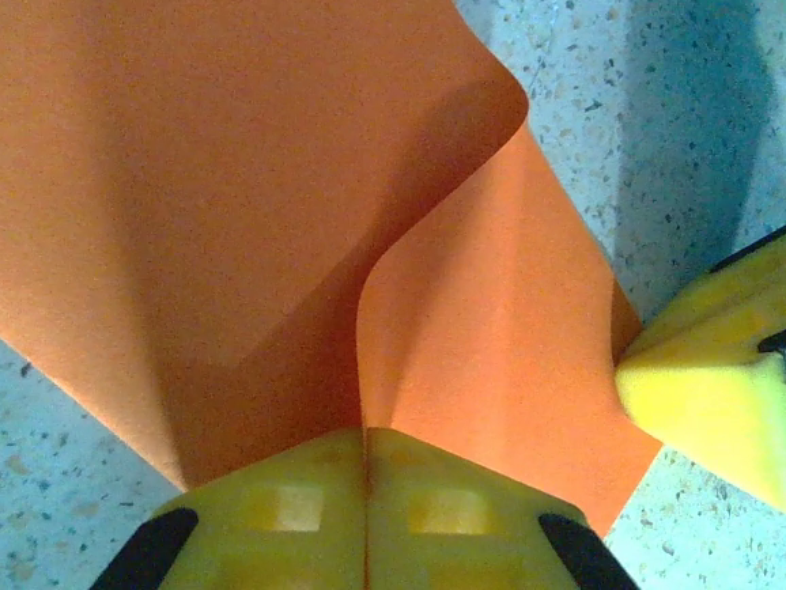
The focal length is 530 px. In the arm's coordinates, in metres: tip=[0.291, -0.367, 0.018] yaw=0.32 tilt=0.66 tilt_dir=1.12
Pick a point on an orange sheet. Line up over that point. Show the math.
Orange sheet: at (185, 135)
Going straight down, the gripper lands at: (356, 450)
Error right in the image ≈ -0.030 m
Error up in the image ≈ 0.053 m
Image right, in the arm's axes = (cos(yaw), sin(yaw)) = (cos(0.32), sin(0.32)) = (0.949, 0.315)
Image up, in the arm's axes = (-sin(yaw), cos(yaw)) = (-0.315, 0.949)
Move = error right · image right + error up · image up = -0.030 · (0.949, 0.315) + 0.053 · (-0.315, 0.949) = (-0.045, 0.041) m
Goal = tip + move = (0.291, -0.367) + (-0.045, 0.041) = (0.246, -0.326) m
Length of the move = √((-0.045)² + 0.041²) = 0.061 m
Lined up before moving (within 0.02 m)? 0.061 ≥ 0.02, so no
